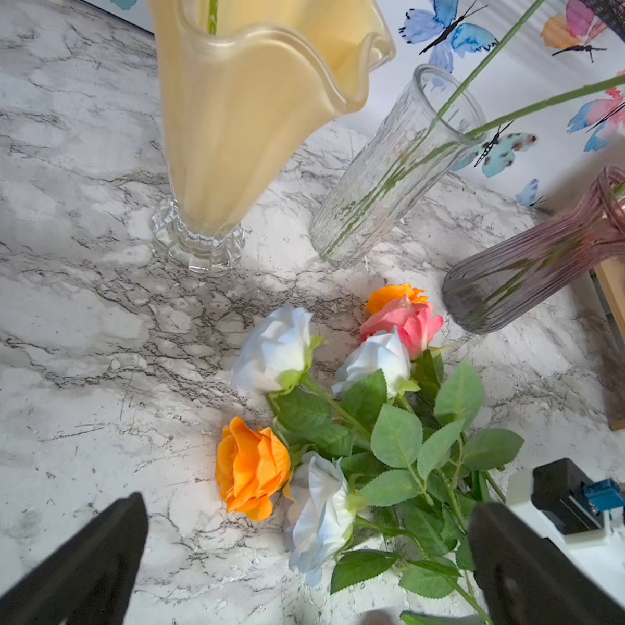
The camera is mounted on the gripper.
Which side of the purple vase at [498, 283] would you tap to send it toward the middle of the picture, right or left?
right
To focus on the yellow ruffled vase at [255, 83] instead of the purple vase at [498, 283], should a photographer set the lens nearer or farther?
nearer
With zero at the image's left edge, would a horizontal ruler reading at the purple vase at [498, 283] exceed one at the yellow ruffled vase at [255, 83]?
yes
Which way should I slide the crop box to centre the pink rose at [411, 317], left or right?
right
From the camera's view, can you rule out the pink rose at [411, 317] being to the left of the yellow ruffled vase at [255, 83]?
yes
